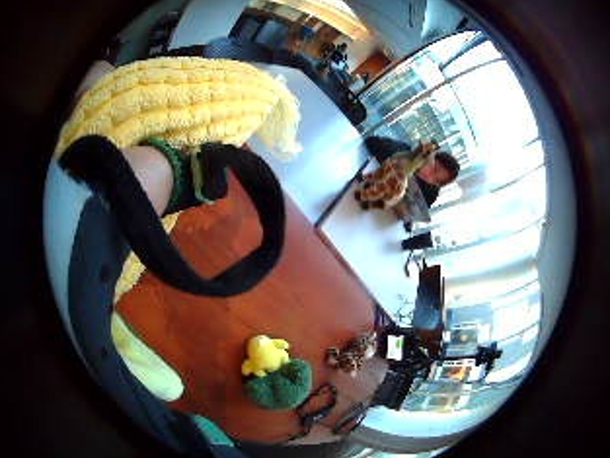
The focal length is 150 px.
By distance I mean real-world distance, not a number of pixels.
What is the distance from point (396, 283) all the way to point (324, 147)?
0.646 meters

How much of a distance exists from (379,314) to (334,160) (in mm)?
613

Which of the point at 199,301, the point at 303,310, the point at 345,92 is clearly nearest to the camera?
the point at 199,301

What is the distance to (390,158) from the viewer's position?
0.434 metres

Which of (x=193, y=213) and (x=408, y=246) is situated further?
(x=408, y=246)

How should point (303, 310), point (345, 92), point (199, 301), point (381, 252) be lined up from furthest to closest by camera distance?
1. point (345, 92)
2. point (381, 252)
3. point (303, 310)
4. point (199, 301)

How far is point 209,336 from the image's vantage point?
0.644 feet

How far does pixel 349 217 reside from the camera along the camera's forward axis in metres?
0.464

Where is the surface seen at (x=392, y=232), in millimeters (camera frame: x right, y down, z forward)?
(414, 22, 631)

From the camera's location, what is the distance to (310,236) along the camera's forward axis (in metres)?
0.379

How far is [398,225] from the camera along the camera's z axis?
70.1 centimetres

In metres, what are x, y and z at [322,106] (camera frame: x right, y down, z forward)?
(0.091, -0.661, 0.632)

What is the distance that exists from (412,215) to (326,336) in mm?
660

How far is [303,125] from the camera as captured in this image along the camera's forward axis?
488mm

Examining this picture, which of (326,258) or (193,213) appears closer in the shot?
(193,213)

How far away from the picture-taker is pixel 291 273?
0.322 meters

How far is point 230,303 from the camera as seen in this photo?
23.7 centimetres

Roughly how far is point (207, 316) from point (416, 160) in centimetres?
68.0

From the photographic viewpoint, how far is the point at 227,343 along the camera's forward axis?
0.683ft

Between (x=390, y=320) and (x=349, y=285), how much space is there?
30.8 cm

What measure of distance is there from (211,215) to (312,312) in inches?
12.15

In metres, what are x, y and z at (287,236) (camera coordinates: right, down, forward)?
(-0.041, 0.018, 0.339)
